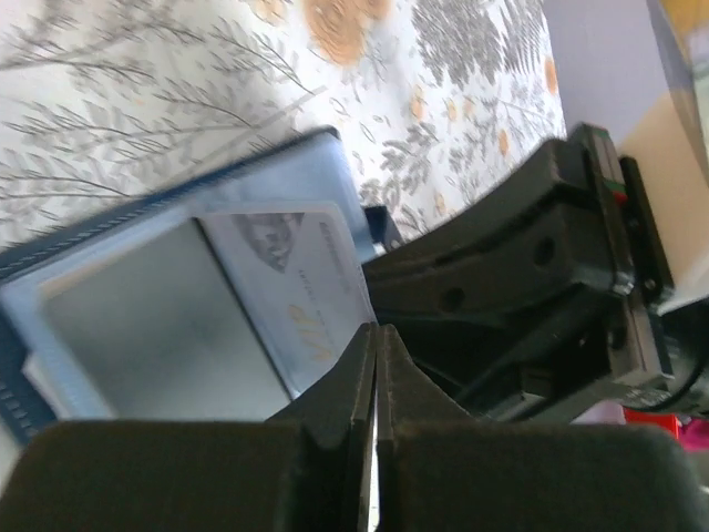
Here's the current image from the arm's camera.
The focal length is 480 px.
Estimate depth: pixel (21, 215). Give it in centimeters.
13.2
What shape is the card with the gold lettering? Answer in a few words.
Rectangular with rounded corners
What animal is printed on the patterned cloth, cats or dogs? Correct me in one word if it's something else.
Plants
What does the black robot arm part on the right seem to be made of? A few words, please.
Black plastic
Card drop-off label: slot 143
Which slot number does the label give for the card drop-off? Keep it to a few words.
Slot 143
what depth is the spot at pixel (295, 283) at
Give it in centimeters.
16.2
